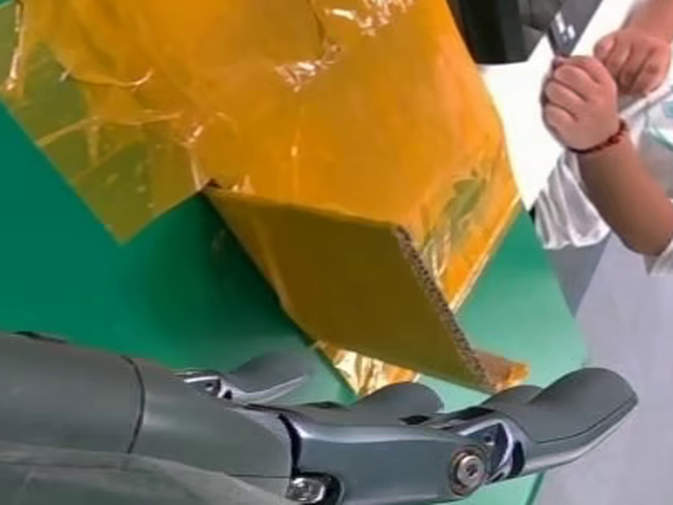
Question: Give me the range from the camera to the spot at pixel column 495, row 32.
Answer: It's 68.1 cm away.

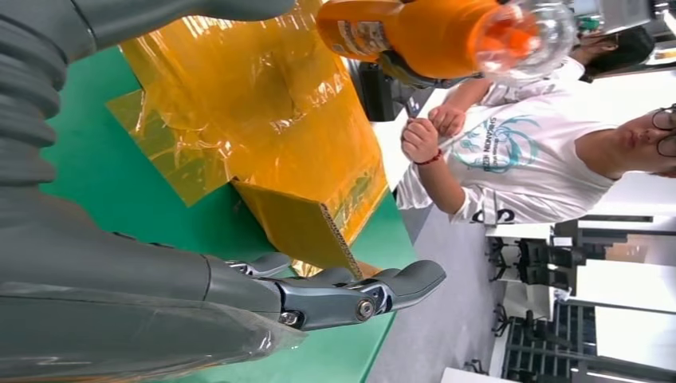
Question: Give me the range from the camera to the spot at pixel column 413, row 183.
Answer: It's 109.1 cm away.

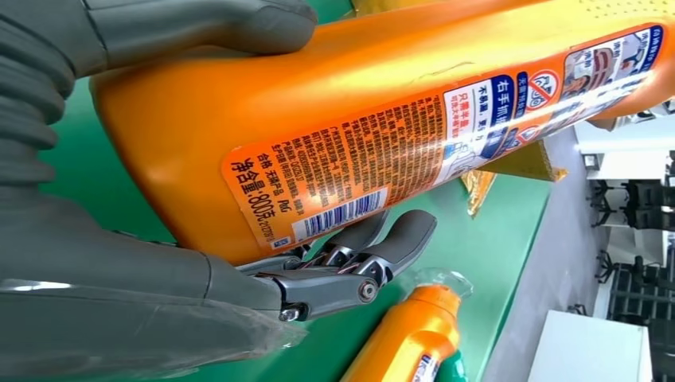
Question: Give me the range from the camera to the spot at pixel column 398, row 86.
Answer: It's 10.6 cm away.

